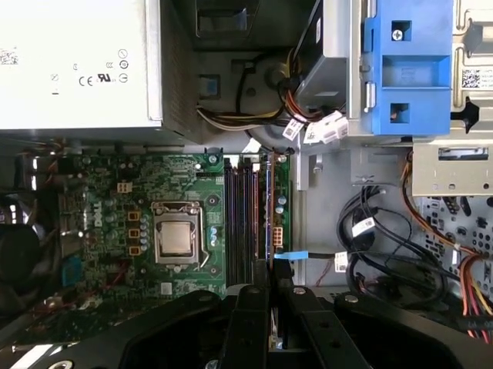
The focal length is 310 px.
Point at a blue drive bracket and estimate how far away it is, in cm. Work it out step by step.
Position in the image: (408, 34)
Edges: (370, 67), (451, 67)
Size in the image = 451 - 370 = 81 px
Real size ≈ 4.1 cm
Depth = focal length × real size / size in the image = 310 × 4.1 / 81 = 15.7 cm
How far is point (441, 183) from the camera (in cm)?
17.3
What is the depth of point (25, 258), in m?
0.230
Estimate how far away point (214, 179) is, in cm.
31.8
